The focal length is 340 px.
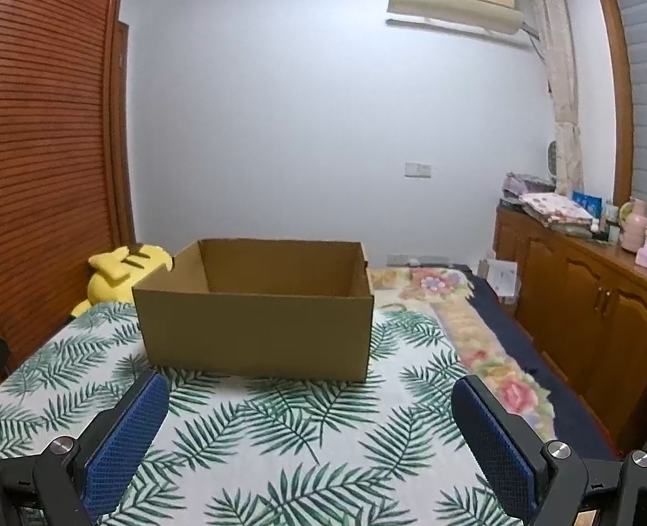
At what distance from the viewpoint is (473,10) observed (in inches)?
62.36

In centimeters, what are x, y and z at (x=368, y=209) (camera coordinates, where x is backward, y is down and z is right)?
(-220.6, -34.6, 29.6)

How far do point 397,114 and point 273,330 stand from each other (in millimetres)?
1965

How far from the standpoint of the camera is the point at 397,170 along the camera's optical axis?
2.114 meters

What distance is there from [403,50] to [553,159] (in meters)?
1.257

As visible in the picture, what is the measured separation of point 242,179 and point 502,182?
5.806ft

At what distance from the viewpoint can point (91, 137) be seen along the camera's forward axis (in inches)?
39.67

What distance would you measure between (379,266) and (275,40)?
166.8 centimetres

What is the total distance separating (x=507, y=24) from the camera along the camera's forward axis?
1608 millimetres

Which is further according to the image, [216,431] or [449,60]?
[449,60]

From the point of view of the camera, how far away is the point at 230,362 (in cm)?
42.4

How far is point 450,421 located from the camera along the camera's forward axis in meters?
0.349

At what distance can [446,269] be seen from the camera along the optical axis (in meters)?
1.495

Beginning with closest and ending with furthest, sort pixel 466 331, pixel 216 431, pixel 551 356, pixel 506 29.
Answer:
pixel 216 431 < pixel 466 331 < pixel 551 356 < pixel 506 29

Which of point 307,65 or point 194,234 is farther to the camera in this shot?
point 194,234

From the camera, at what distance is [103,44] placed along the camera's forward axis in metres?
0.939

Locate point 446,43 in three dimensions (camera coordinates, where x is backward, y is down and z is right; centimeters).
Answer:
(-181.8, -145.3, 81.9)

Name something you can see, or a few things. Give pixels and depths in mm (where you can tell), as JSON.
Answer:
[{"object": "bed", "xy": [297, 463], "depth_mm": 297}, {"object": "wooden cabinet", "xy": [592, 307], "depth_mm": 1144}, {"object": "pink bottle", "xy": [635, 225]}]
